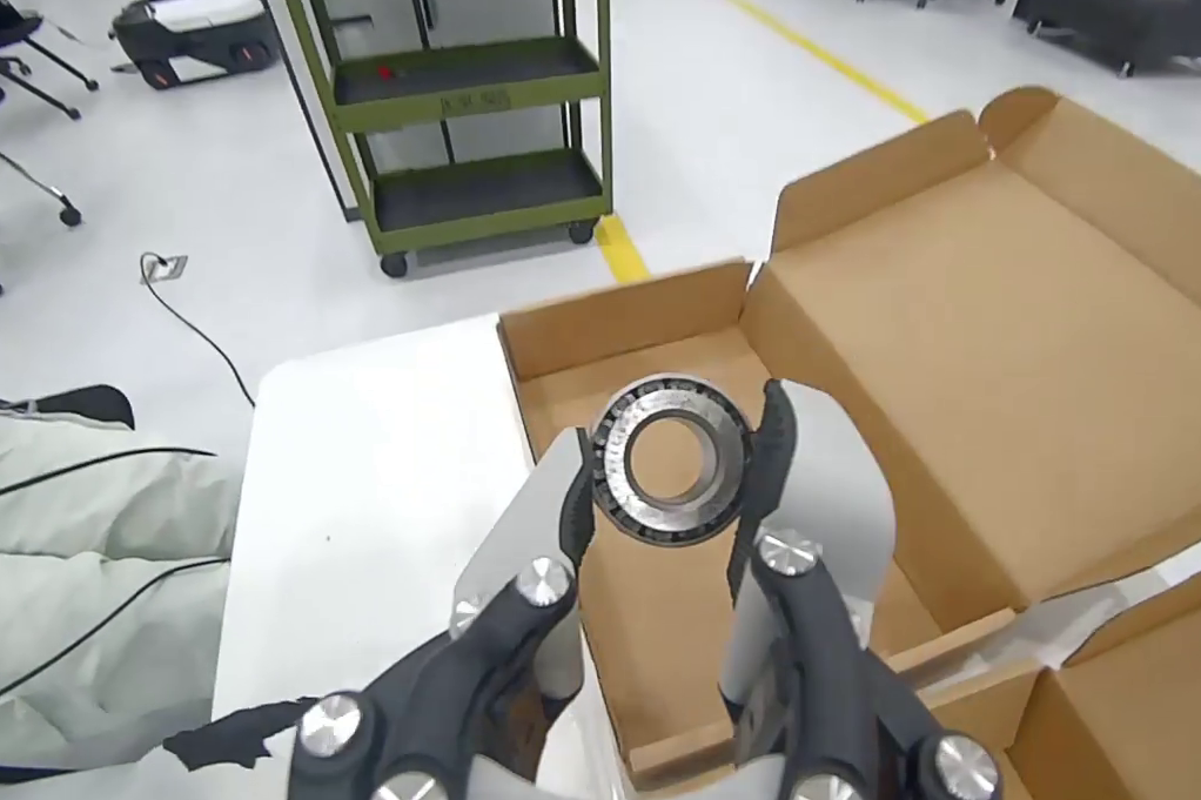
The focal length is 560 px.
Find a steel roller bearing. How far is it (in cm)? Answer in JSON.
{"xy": [702, 511], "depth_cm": 12.5}
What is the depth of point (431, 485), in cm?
41.0
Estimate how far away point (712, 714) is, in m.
0.307
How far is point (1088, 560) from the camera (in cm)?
27.2
